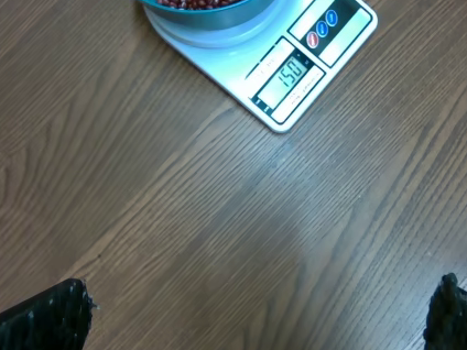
Still short of the blue bowl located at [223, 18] after the jaws advance 100 mm straight ahead? Return JSON. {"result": true}
How far must the end effector travel sideways and vertically to aim directly at the blue bowl? Report lengths in mm. Return JSON. Use signs: + is right and up. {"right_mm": -34, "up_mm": 59}
Find the distance between the white scale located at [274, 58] and the camera. Report lengths in mm. Return JSON. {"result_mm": 339}
In the end effector's frame, what is the left/right and up/down move toward the white scale? Report lengths in mm. Return JSON. Use signs: + is right and up. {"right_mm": 9, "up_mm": 21}
